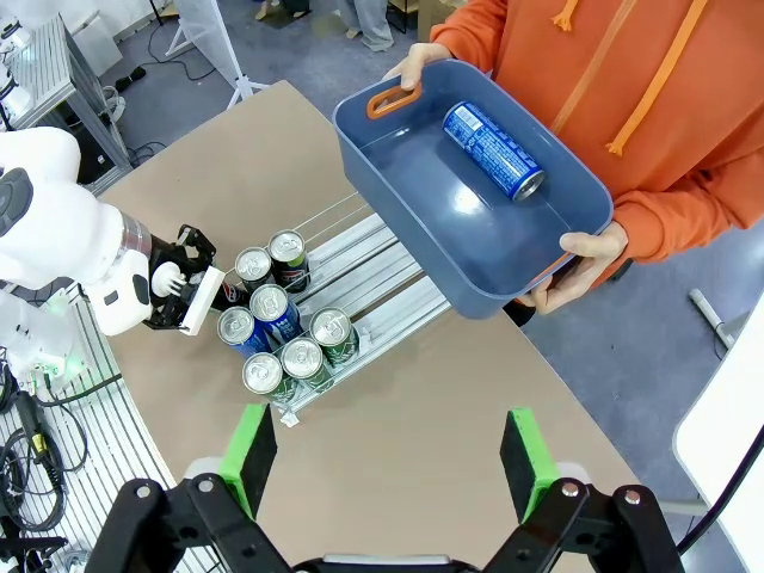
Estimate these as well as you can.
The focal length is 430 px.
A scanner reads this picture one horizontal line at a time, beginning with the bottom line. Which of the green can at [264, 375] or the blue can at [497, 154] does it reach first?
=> the green can
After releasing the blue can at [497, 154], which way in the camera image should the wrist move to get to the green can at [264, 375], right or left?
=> left
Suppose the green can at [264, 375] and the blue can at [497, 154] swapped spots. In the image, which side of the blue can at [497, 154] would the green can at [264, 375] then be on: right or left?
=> right
